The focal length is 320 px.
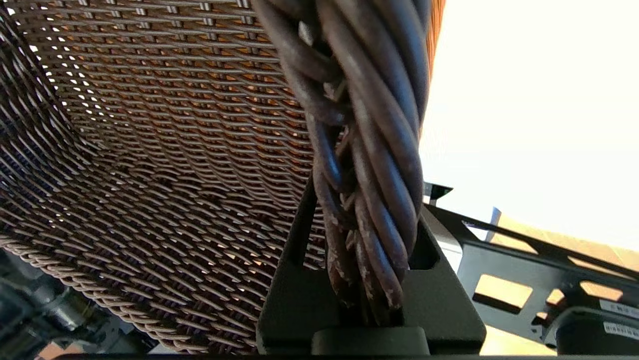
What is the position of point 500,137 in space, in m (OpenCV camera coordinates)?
(0.171, -0.042, 0.303)

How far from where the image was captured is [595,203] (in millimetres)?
300

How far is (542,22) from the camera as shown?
0.793 feet

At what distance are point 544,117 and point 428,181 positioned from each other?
0.123 meters

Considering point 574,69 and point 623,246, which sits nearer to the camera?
point 574,69

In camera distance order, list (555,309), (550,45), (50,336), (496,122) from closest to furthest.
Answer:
(550,45)
(496,122)
(555,309)
(50,336)

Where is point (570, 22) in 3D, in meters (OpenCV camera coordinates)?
(0.184, -0.117, 0.236)

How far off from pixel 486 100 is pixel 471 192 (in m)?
0.102

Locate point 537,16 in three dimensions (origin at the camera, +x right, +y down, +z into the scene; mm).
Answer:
(164, -124, 241)

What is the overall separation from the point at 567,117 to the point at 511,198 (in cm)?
9.4

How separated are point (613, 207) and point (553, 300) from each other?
0.112 m

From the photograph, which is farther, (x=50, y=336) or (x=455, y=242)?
(x=50, y=336)

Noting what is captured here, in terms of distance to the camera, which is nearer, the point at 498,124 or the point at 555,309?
the point at 498,124

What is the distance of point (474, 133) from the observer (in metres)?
0.311

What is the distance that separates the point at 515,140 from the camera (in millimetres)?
299

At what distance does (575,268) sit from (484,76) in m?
0.211

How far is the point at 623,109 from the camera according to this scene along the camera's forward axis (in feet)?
0.832

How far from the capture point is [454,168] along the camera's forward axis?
0.339 m

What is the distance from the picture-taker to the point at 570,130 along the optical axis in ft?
0.906

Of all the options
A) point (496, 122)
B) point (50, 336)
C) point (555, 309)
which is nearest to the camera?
point (496, 122)

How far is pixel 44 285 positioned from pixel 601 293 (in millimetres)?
653

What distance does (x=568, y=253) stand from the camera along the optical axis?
324 mm

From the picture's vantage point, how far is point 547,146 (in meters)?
0.291
